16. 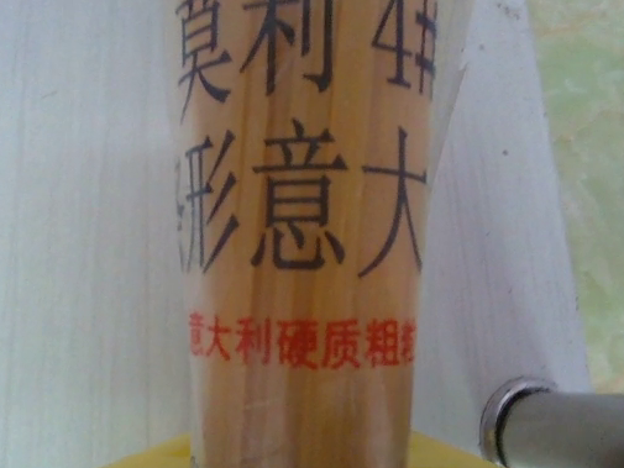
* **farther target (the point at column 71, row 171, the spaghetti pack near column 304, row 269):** the point at column 71, row 171
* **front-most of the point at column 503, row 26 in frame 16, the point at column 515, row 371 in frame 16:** the point at column 515, row 371 in frame 16
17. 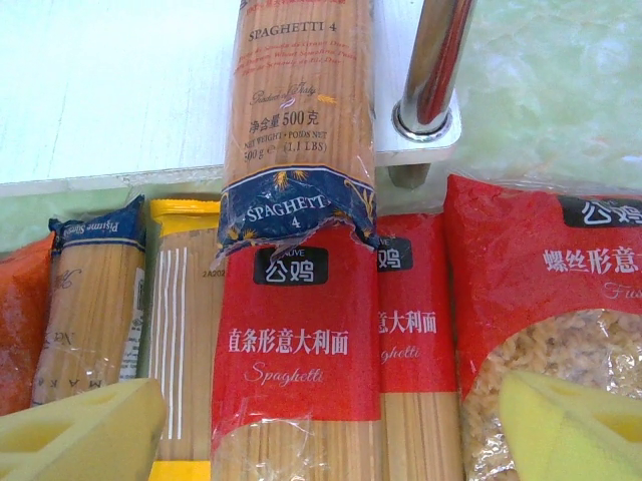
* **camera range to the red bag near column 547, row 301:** 19.6 cm
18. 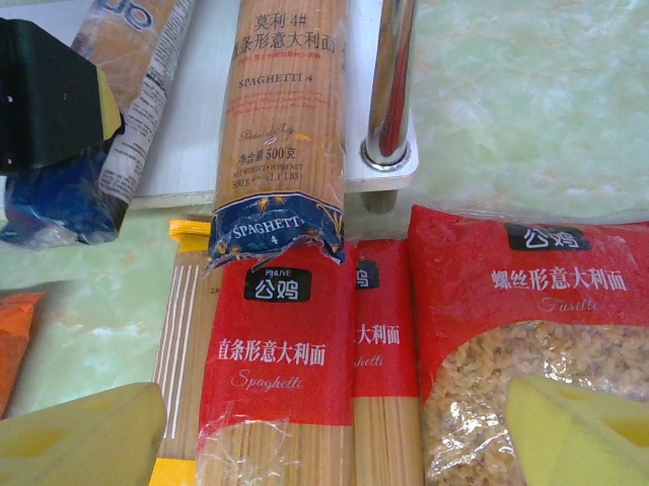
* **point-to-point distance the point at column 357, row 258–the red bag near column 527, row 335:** 11.0 cm
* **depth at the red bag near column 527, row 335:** 22.2 cm
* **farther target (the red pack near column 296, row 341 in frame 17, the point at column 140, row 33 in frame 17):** the point at column 140, row 33 in frame 17
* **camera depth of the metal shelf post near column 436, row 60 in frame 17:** 15.8 cm
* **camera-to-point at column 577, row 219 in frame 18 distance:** 29.2 cm
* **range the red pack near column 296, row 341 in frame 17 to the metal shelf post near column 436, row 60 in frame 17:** 14.1 cm
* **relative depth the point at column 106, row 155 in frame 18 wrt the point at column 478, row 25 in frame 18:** -15.6 cm
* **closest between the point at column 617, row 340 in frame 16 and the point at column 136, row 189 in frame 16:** the point at column 136, row 189 in frame 16
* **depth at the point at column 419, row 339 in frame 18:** 24.5 cm
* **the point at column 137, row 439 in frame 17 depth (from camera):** 8.2 cm
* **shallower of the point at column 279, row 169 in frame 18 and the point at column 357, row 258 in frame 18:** the point at column 279, row 169 in frame 18
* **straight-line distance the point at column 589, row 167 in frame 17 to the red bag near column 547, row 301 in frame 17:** 12.2 cm
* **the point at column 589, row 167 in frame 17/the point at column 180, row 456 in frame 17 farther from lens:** the point at column 589, row 167 in frame 17
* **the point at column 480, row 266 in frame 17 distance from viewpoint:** 21.1 cm
